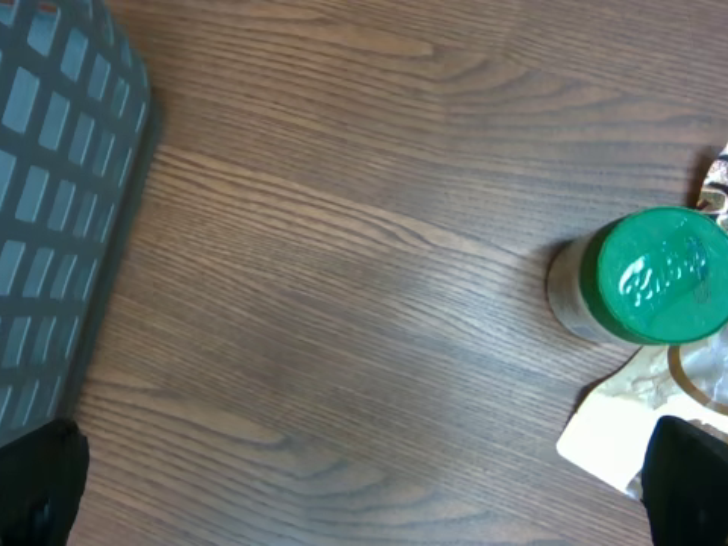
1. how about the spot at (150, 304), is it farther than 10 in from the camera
yes
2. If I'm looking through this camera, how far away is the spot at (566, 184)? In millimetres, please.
325 mm
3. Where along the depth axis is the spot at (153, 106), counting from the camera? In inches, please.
13.9 in
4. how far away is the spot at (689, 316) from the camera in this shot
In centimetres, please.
22.8 cm
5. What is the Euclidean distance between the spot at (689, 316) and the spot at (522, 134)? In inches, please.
6.2 in
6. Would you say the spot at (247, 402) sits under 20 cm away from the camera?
no
